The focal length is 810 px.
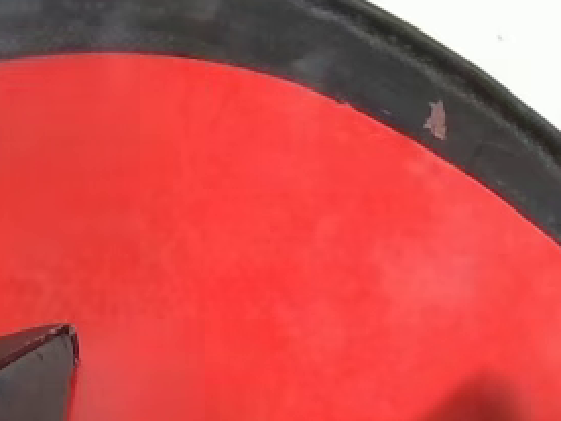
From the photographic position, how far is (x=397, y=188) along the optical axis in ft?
0.43

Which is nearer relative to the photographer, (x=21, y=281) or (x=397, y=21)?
(x=21, y=281)

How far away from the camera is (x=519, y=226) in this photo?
0.13 metres

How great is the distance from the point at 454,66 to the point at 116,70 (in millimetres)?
58

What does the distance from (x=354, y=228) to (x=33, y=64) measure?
2.29 inches

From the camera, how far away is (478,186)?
0.13m

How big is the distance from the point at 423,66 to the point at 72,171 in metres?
0.06

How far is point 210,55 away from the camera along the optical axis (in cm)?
13.9

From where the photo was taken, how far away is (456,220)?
0.13m

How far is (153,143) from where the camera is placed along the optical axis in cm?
12.8

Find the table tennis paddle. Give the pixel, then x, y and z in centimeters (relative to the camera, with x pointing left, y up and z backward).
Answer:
[228, 391], at (0.7, -2.5, -10.8)

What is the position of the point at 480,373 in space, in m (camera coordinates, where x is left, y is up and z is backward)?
(-0.029, -0.024, -0.115)

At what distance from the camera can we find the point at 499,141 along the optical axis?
5.48 inches

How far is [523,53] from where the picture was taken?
16.9cm

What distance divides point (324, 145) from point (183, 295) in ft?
0.12

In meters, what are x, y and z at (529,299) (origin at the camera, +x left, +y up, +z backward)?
(-0.038, -0.014, -0.123)

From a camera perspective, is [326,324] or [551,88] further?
[551,88]
